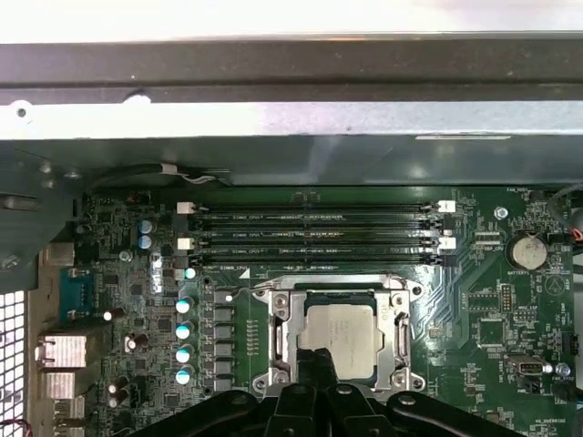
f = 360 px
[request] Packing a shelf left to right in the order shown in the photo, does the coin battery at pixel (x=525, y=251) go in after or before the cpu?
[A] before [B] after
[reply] [B] after
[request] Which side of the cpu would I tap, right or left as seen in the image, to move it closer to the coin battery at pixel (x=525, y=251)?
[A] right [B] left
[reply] [B] left
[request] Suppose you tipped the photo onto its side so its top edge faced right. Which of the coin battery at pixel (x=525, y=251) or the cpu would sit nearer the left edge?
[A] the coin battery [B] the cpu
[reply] [B] the cpu
